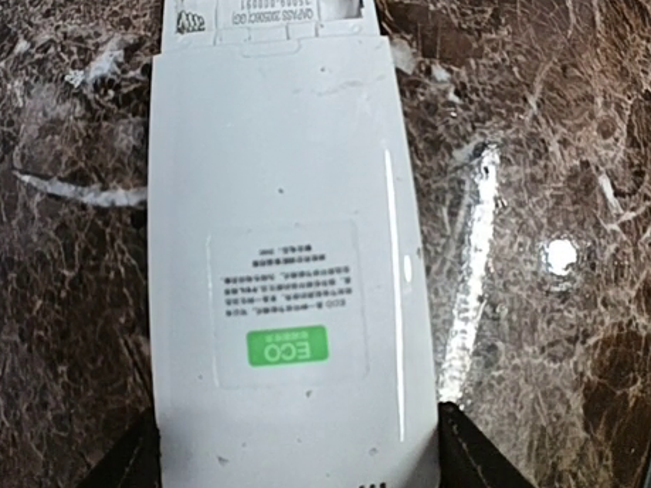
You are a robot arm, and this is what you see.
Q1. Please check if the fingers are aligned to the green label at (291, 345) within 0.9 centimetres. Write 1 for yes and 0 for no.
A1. 0

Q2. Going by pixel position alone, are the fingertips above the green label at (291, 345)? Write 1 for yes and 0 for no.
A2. 0

